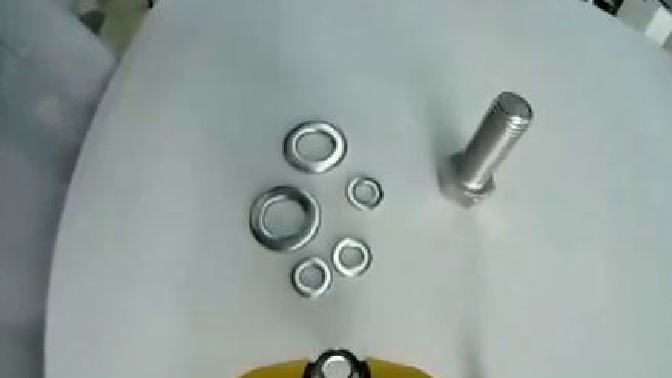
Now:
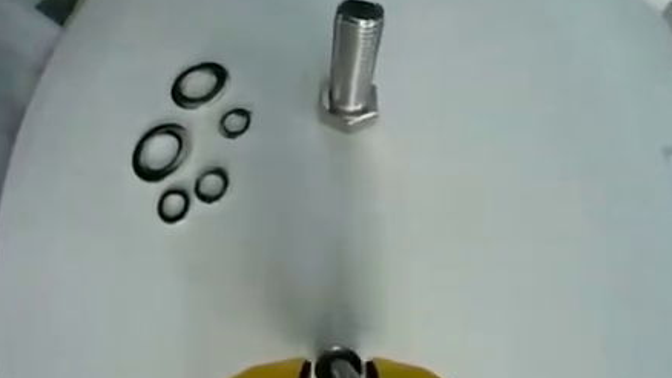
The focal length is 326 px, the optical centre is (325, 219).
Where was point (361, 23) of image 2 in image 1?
[514, 120]
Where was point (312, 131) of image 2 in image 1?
[436, 204]
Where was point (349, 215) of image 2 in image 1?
[477, 284]
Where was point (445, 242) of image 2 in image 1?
[547, 301]
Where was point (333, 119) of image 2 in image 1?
[456, 193]
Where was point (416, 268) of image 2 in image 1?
[528, 325]
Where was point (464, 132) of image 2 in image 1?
[551, 204]
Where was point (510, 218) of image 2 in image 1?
[587, 277]
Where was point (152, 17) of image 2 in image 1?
[235, 60]
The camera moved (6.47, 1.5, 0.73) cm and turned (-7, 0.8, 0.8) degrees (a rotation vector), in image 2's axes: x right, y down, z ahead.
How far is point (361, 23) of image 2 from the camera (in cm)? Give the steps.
Match in image 1: (514, 120)
Lens distortion: too large to triangulate
Estimated depth ≈ 10.3 cm
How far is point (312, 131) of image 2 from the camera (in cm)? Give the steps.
Match in image 1: (436, 204)
Lens distortion: small
Without the rotation = (436, 204) rotated by (7, -0.8, -0.8) degrees = (432, 162)
Shift in x = 432 − 312 = 120 px
Pixels from centre = 432 − 325 = 107 px
Depth = (focal length × move right − pixels from centre × move ahead) ÷ shift = (326 × 6.47 − 107 × 0.73) ÷ 120 = (2109.22 − 78.11) ÷ 120 = 2031.11 ÷ 120 = 16.9 cm
